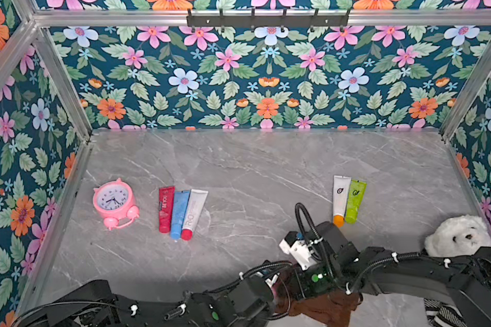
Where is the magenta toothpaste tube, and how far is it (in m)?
(167, 195), 1.054 m
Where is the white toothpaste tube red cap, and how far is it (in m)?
(198, 197), 1.054 m
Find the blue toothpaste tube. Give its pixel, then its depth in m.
(180, 199), 1.049 m
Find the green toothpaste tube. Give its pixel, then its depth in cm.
(358, 188), 106.9 cm
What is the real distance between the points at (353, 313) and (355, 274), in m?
0.260
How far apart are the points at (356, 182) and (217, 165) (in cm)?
41.2
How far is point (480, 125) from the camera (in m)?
1.101
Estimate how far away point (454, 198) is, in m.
1.064
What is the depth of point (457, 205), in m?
1.047
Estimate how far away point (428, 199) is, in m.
1.062
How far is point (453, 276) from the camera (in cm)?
50.4
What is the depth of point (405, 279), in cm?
57.3
